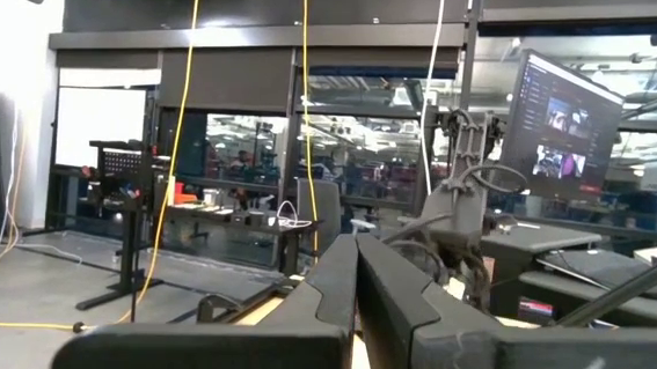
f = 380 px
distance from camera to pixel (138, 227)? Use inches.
106.8 inches
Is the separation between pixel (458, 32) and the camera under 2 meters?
No
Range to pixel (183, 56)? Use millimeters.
3677 millimeters
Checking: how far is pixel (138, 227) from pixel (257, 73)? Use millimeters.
1707 millimeters
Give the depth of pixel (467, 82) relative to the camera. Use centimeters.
299.2 centimeters
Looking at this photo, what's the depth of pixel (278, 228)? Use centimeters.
222.8 centimeters
